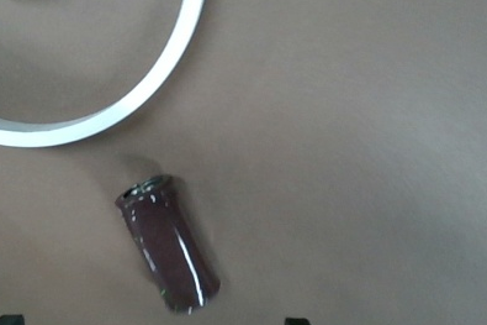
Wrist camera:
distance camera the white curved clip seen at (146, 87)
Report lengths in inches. 8.3 inches
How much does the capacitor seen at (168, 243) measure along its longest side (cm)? 6.8 centimeters
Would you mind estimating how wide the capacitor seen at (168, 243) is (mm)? 27 millimeters
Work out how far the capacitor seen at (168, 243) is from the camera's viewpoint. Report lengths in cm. 22.9 centimeters
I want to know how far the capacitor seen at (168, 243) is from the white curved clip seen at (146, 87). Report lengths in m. 0.075 meters
